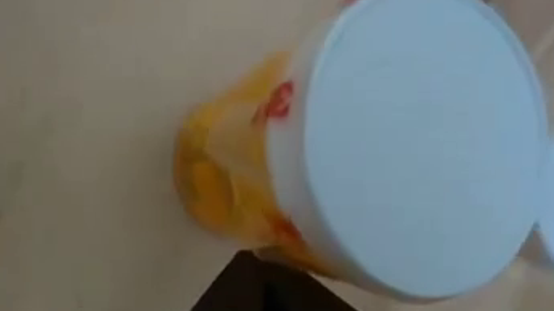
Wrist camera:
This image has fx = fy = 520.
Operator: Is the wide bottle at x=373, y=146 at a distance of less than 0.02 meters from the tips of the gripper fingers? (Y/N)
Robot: N
